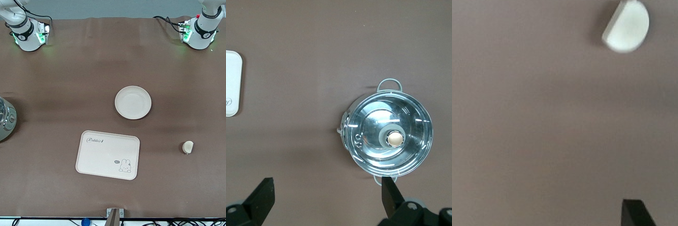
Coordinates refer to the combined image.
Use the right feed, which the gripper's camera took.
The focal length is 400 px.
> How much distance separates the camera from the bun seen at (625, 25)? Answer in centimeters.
48.0 centimeters
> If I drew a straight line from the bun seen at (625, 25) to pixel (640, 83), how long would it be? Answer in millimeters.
94 millimeters
